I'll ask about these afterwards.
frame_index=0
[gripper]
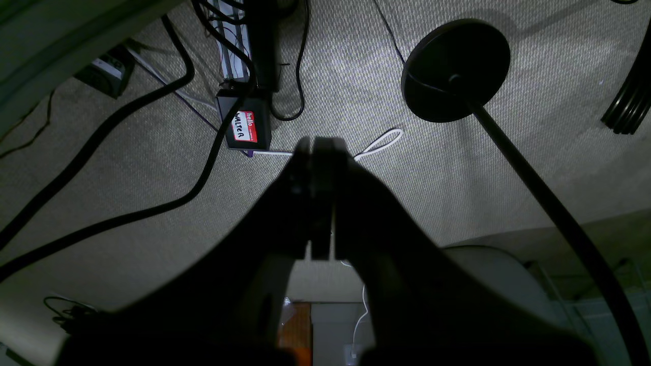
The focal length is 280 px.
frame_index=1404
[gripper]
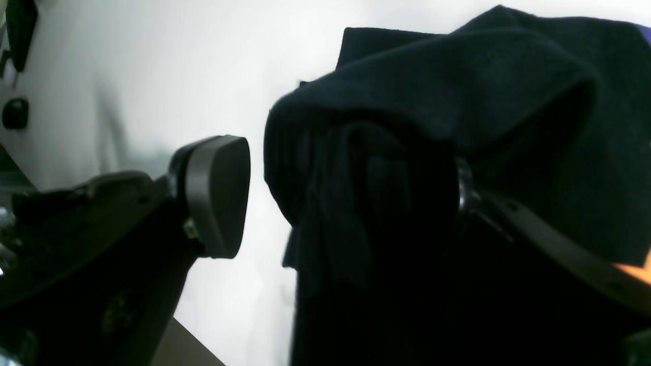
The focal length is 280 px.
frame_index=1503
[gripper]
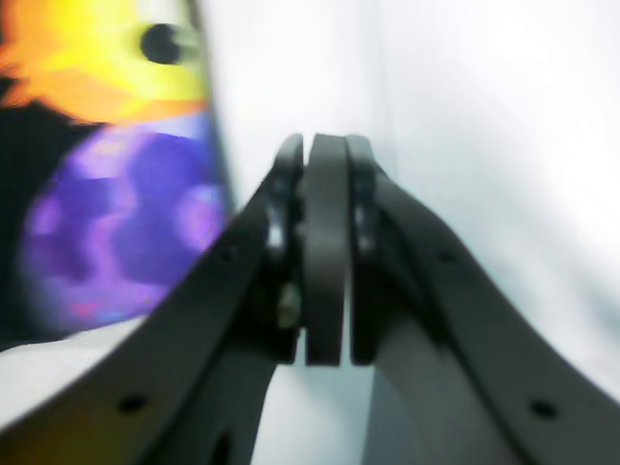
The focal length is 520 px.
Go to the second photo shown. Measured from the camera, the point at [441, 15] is 17cm away.
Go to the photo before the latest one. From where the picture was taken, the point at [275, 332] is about 24cm away.
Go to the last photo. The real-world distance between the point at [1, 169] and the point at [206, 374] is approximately 19cm.
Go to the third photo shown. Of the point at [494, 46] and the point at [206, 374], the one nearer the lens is the point at [206, 374].
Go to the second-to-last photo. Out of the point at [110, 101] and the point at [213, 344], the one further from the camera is the point at [110, 101].
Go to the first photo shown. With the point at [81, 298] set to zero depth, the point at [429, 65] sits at -72cm.
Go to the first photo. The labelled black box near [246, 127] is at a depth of 60cm.
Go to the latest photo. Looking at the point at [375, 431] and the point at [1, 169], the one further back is the point at [1, 169].
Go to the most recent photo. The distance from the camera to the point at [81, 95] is 20cm.
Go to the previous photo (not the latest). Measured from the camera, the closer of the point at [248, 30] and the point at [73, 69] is the point at [248, 30].
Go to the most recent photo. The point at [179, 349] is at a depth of 7cm.
